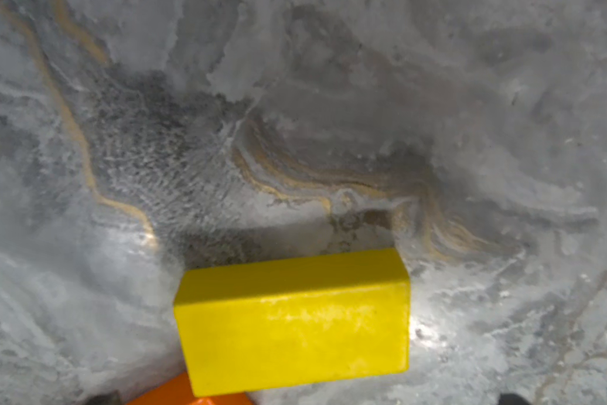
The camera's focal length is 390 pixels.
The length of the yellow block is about 0.059 m.
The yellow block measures 0.032 m across.
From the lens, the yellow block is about 0.100 m away.
